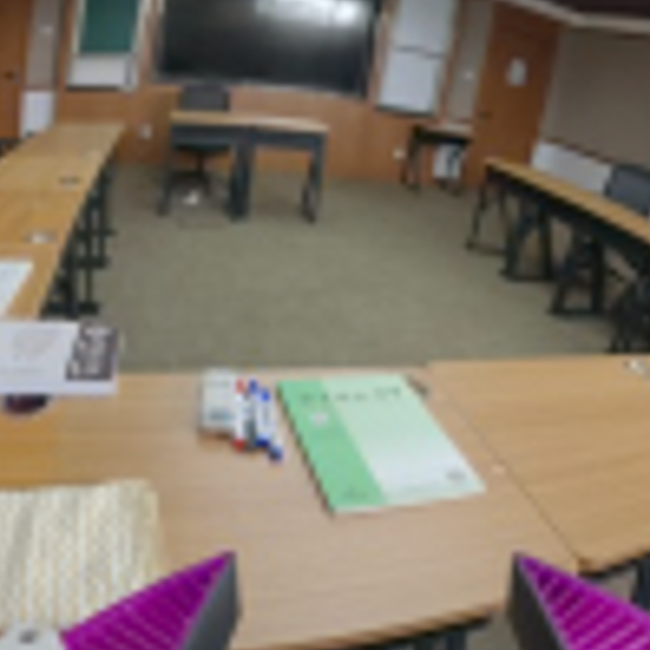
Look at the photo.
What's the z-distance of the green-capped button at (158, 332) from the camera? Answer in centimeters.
Can't see any green-capped button.
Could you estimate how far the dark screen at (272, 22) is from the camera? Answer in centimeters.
Approximately 526 centimetres.
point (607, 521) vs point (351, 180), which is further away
Point (351, 180).
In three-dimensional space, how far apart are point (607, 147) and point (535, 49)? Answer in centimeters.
Approximately 161 centimetres.
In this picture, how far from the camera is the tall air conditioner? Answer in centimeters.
Tall air conditioner not visible.
